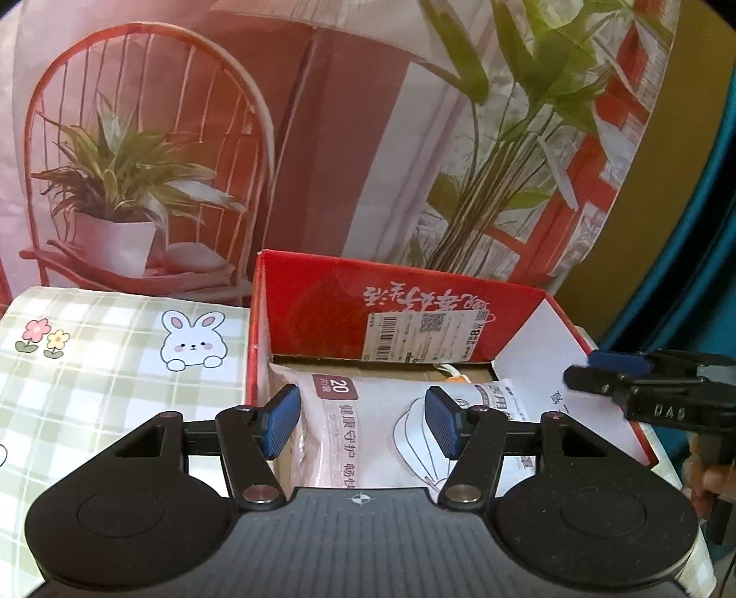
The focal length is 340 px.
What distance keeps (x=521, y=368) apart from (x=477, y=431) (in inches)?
11.81

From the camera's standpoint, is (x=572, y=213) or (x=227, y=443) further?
(x=572, y=213)

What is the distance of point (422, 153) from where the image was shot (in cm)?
38.4

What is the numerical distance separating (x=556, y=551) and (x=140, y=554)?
0.221ft

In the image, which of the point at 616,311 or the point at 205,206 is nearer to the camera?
the point at 205,206

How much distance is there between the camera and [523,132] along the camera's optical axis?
37.0cm

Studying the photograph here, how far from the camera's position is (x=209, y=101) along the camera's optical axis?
0.29 m

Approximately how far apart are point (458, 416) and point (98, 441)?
11.14 inches

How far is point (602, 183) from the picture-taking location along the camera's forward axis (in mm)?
408

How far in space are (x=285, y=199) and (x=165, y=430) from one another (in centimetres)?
35.4

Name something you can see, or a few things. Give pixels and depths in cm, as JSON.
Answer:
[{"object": "red cardboard box", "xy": [322, 304], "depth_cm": 29.4}, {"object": "chair", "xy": [129, 261], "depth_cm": 37.4}]

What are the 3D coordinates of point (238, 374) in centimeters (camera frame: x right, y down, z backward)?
(-12.3, 6.6, -30.6)

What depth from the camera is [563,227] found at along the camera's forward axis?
463 millimetres

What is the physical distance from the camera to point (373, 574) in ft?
0.13

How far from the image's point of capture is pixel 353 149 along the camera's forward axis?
365 millimetres

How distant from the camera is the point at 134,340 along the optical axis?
0.29 m

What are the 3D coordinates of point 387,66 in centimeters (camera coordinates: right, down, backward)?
(2.2, -25.5, -30.0)
